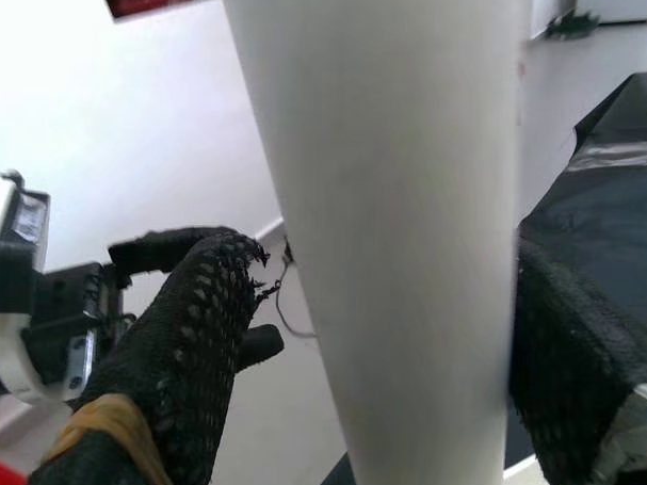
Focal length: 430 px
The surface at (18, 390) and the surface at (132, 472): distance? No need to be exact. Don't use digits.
one hundred thirty-nine millimetres

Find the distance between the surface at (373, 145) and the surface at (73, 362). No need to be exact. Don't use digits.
one hundred seventy-three millimetres

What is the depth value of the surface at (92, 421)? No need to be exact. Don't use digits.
sixty-six millimetres

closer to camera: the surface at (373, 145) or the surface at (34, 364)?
the surface at (373, 145)

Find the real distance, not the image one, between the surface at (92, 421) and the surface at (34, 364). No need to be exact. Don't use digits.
one hundred thirty-two millimetres

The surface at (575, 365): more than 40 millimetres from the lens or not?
yep

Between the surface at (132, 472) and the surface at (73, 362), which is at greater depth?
the surface at (73, 362)

